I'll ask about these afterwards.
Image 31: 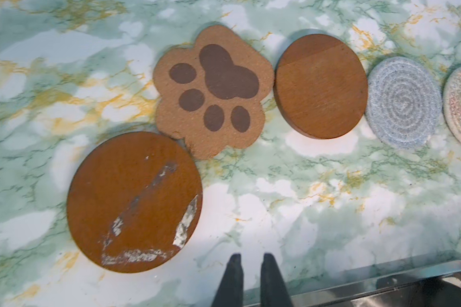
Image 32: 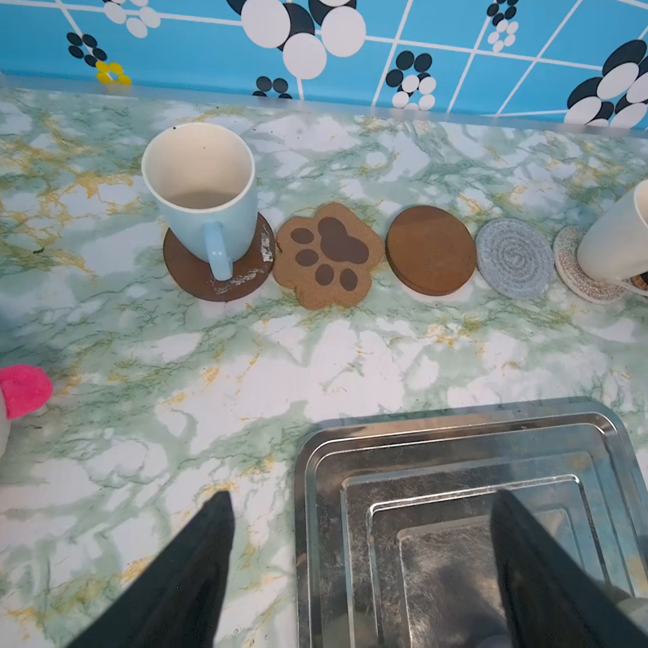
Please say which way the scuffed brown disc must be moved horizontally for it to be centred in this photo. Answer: left
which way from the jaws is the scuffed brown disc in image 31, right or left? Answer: left
